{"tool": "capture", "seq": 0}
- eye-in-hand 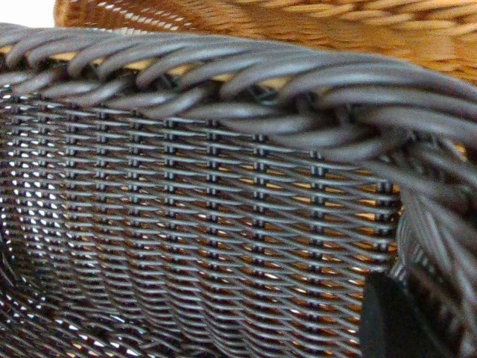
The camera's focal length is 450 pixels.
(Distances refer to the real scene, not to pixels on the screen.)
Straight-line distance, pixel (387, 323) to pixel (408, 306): 10mm.
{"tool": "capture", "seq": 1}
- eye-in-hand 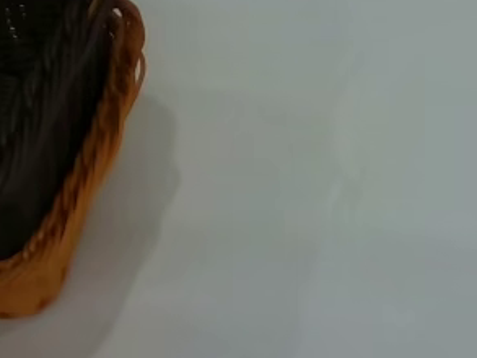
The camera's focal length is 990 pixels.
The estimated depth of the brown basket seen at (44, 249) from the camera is 454mm.
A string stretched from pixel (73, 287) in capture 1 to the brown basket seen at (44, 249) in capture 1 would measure 85mm.
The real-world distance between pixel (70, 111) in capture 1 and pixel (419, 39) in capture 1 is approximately 253mm.
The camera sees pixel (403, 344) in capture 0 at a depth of 89mm.
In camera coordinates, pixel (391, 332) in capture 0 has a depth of 93mm.
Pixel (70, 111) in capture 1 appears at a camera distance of 471mm.
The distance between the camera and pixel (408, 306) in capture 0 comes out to 103mm.
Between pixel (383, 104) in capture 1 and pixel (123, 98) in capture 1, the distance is 171mm.
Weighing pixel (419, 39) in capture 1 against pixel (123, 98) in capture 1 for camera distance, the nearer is pixel (123, 98) in capture 1.
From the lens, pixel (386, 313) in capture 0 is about 101mm away.
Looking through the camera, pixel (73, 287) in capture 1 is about 535mm away.
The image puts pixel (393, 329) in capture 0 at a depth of 94mm.
